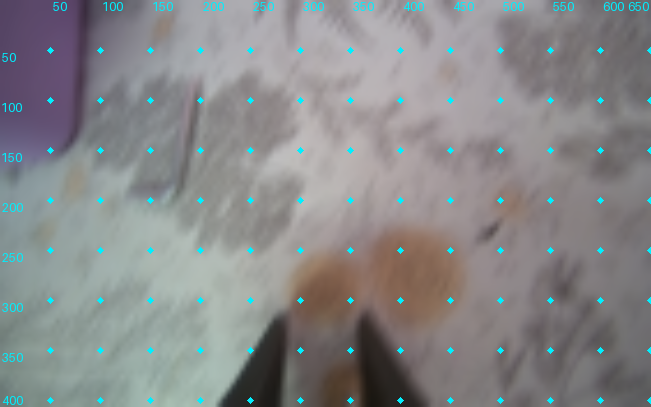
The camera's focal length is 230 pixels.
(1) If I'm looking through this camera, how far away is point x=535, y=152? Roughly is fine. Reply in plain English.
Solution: Depth: 0.11 m.
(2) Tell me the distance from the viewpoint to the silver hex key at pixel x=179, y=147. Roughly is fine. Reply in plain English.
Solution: 0.12 m from the camera.
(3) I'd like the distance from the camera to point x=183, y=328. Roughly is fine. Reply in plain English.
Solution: The depth is 0.10 m.
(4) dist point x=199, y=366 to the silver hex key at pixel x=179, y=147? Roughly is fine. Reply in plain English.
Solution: It comes to 0.10 m.
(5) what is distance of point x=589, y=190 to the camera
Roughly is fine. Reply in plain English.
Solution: About 0.10 m.
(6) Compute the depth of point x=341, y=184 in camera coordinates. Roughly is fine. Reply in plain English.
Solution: 0.11 m or so.
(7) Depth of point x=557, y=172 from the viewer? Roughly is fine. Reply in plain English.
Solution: 0.10 m from the camera.
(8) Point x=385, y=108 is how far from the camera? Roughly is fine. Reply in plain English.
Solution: That's 0.12 m.
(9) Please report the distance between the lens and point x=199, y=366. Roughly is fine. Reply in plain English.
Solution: Looks like 0.10 m.
